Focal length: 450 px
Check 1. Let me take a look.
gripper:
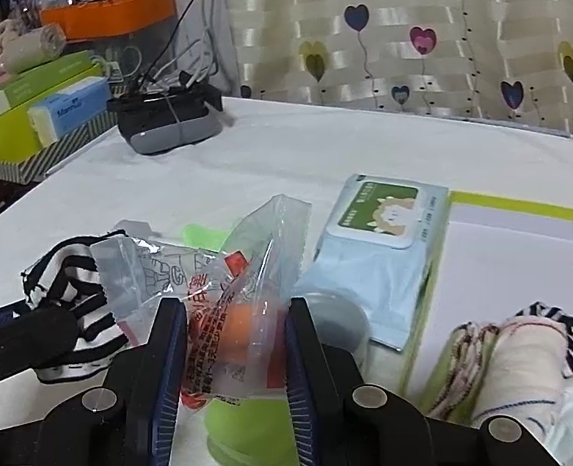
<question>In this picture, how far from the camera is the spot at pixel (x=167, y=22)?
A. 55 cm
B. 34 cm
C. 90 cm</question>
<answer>C</answer>
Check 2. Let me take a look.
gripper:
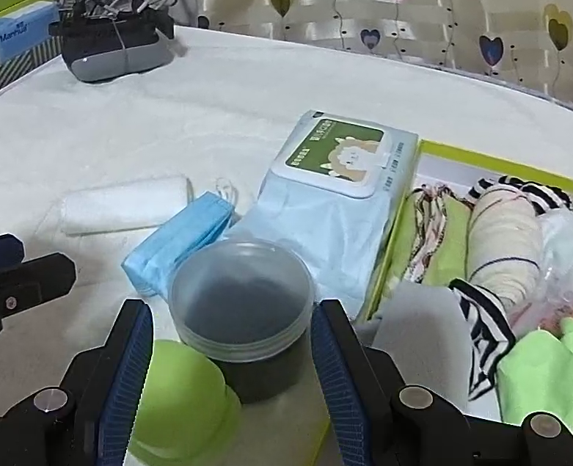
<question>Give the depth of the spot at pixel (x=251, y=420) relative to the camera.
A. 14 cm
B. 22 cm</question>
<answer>B</answer>
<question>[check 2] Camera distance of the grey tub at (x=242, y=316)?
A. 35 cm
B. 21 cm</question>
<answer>B</answer>
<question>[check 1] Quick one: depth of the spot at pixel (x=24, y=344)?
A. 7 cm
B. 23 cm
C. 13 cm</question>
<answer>C</answer>
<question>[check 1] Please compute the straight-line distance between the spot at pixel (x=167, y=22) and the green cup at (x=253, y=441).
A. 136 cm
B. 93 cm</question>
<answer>B</answer>
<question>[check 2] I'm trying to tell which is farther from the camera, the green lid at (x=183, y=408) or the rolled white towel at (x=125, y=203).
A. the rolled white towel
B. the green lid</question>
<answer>A</answer>
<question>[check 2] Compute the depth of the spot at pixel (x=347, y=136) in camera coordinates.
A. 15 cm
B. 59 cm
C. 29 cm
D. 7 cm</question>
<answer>C</answer>
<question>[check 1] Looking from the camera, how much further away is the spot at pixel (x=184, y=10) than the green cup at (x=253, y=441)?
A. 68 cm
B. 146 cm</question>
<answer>A</answer>
